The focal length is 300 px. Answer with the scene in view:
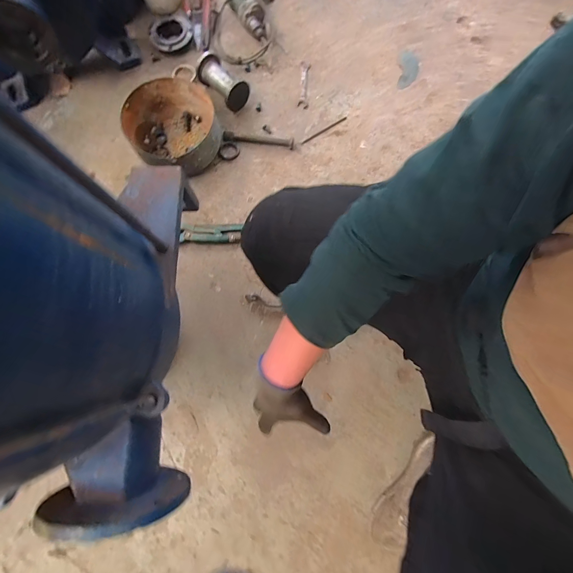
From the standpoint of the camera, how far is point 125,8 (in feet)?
3.073

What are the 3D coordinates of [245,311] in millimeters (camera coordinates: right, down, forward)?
(-112, 70, 830)

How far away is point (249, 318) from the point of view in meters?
0.828

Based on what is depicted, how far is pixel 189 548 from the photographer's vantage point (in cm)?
71.1

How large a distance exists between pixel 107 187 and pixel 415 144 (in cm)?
94.0

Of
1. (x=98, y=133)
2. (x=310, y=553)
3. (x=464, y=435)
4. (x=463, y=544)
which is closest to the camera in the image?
(x=463, y=544)

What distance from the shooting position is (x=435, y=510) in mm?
344

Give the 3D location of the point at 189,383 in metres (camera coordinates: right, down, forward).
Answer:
(-0.254, 0.252, 0.781)

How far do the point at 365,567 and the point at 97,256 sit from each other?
0.893m

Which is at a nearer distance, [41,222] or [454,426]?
[41,222]

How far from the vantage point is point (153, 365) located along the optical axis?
42.7cm

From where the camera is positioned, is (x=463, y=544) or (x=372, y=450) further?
(x=372, y=450)

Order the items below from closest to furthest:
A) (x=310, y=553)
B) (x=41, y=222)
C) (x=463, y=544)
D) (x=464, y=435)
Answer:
(x=41, y=222) < (x=463, y=544) < (x=464, y=435) < (x=310, y=553)

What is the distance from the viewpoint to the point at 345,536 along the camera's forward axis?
0.713m

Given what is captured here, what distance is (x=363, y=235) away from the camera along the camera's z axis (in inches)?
12.12

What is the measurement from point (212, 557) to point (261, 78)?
1.338m

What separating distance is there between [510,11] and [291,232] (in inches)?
50.10

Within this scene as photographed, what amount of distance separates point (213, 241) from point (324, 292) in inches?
23.16

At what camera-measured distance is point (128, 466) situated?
0.405m

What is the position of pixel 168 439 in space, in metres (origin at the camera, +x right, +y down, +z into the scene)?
(-0.302, 0.391, 0.765)

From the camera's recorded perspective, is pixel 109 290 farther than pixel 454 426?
No

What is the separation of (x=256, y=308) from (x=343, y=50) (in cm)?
89.5

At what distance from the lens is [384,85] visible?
0.965 metres
